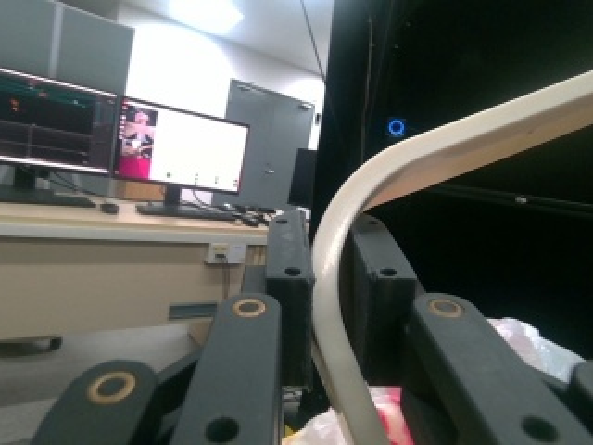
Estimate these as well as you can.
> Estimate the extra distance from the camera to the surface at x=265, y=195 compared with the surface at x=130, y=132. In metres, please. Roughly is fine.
~3.4 m
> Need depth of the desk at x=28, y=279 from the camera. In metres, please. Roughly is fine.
~1.2 m
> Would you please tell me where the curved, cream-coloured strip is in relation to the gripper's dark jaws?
The curved, cream-coloured strip is between the gripper's two dark jaws.
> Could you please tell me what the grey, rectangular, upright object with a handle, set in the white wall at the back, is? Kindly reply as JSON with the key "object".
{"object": "door"}
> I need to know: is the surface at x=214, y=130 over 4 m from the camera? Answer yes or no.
no
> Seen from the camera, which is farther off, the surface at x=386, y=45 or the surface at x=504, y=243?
the surface at x=386, y=45
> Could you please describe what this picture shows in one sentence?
A dark gripper is seen close up with a curved, pale strip between its jaws, in a room with computer monitors on a desk to the left and a black backdrop to the right.
